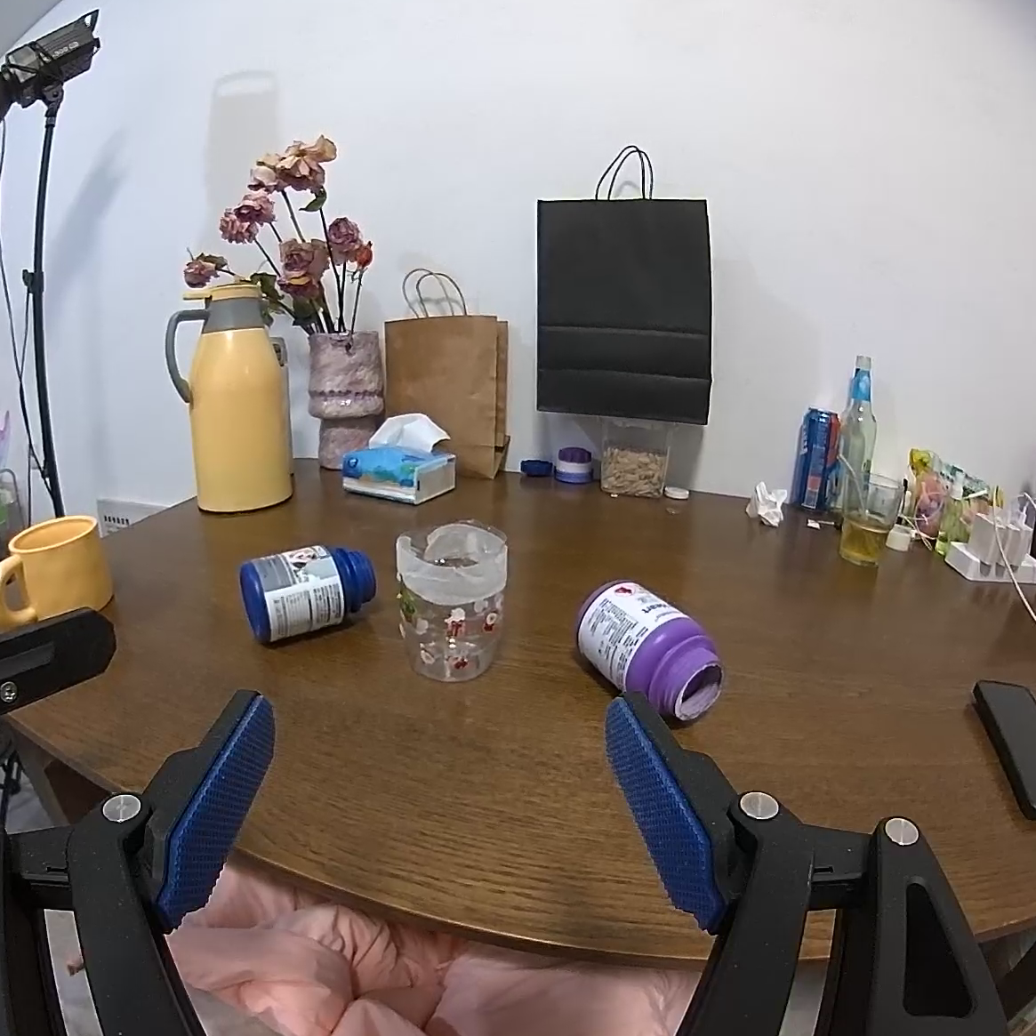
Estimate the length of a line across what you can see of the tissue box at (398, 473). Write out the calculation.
Actual size ≈ 16.4 cm
Opposite edges: (341, 465), (455, 482)
Size in the image = √((455 - 341)² + (482 - 465)²) = 115 px
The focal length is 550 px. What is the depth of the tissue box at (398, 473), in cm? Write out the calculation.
Depth = focal length · actual size / size in the image = 550 · 16.4 / 115 = 78.4 cm
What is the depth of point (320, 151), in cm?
57.8
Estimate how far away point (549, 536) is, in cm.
62.2
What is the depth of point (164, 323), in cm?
108.3
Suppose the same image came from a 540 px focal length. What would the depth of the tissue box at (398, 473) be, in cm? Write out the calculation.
Depth = focal length · actual size / size in the image = 540 · 16.4 / 115 = 77.0 cm
